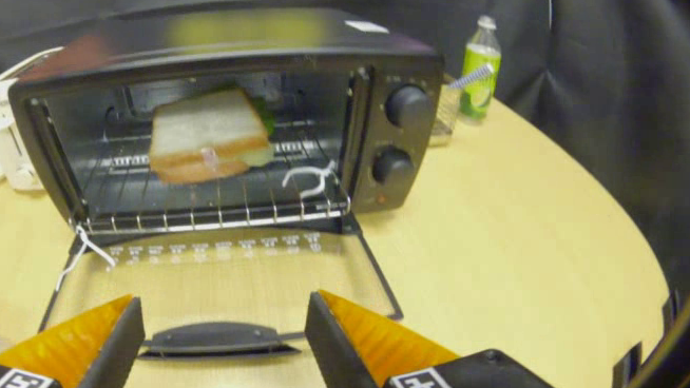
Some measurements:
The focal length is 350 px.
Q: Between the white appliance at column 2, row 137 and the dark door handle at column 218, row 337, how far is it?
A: Around 33.9 centimeters.
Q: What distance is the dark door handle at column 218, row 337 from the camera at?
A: Around 21.4 centimeters.
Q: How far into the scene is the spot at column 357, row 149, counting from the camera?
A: Around 28.6 centimeters.
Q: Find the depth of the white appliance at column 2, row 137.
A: Around 23.3 centimeters.
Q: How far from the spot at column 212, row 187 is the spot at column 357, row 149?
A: Around 12.7 centimeters.
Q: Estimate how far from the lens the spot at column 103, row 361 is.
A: Around 7.8 centimeters.
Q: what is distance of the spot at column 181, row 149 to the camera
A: Around 24.5 centimeters.
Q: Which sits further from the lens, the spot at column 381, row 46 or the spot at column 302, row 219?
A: The spot at column 302, row 219.
